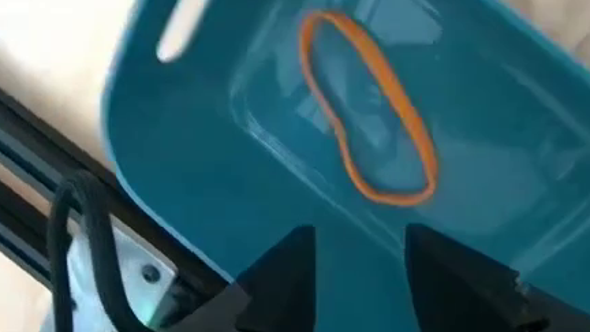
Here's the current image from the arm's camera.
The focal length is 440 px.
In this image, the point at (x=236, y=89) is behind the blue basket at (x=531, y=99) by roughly 2.9 centimeters.
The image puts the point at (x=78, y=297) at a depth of 20.6 centimeters.
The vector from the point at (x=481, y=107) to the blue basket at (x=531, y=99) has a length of 1.6 centimeters.
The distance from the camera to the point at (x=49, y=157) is 20.5 centimeters.
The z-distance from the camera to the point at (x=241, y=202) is 15.3 centimeters.
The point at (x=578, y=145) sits 13.8 centimeters from the camera.
